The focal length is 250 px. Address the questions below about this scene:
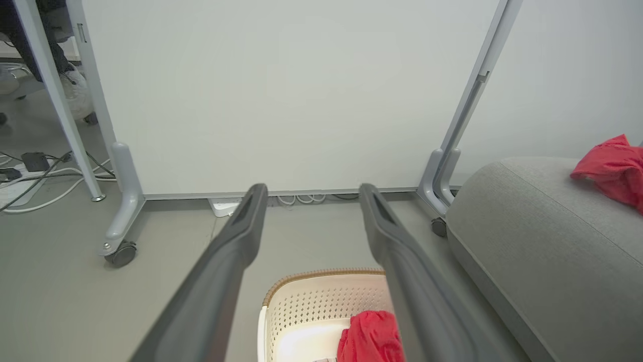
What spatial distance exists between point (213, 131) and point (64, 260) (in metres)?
0.482

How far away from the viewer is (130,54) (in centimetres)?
51.2

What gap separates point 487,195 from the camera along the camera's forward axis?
57.4 cm

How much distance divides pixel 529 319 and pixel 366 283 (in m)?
0.320

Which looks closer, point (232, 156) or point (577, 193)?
point (577, 193)

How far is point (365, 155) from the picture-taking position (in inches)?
31.17

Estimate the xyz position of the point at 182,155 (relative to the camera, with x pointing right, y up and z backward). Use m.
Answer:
(-0.376, 0.053, -0.659)

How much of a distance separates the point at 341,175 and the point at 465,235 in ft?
1.283

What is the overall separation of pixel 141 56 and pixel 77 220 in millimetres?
528

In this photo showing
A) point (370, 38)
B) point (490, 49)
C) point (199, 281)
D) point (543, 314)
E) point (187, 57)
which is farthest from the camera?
point (490, 49)

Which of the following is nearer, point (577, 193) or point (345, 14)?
point (577, 193)

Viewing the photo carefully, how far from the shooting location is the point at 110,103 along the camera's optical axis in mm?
553

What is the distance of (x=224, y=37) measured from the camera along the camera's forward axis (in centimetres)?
53.5

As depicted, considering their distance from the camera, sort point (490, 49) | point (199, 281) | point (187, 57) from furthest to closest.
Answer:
point (490, 49)
point (187, 57)
point (199, 281)

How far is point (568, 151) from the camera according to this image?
1011 mm

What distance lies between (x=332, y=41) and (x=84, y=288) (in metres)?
0.806

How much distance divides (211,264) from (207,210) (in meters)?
0.800

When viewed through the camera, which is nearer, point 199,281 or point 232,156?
point 199,281

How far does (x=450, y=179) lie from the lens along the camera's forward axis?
95.5cm

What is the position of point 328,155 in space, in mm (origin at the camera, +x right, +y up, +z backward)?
(23, 59, -761)

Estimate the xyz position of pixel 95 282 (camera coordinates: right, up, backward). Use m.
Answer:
(-0.518, -0.247, -0.537)

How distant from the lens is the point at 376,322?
0.443 meters

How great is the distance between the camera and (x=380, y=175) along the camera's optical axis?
85.2 cm
